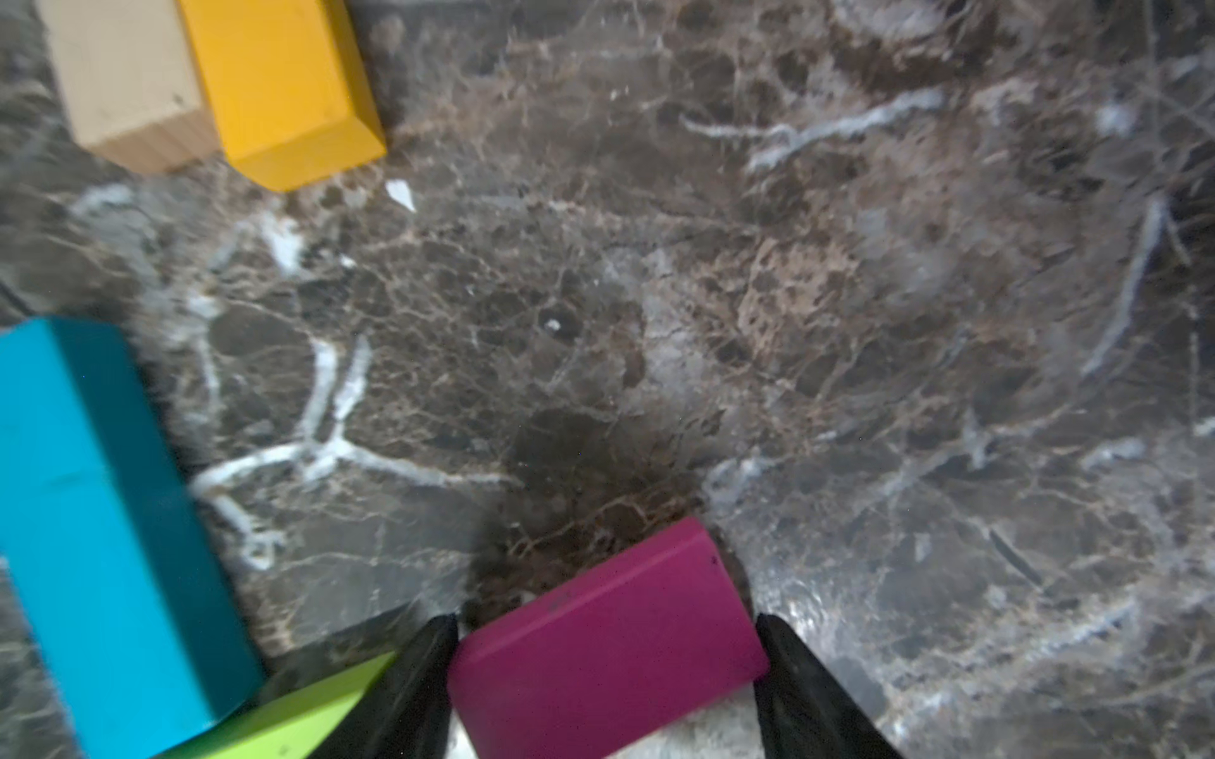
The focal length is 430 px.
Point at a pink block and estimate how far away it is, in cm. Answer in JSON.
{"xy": [630, 646], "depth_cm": 8.3}
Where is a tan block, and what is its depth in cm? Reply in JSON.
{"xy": [133, 96], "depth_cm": 9.1}
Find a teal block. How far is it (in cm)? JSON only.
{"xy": [149, 657], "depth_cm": 8.9}
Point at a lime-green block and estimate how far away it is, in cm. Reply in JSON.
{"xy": [285, 728], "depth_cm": 8.9}
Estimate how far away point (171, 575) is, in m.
0.093
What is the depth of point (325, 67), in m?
0.089
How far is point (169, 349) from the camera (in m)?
0.104
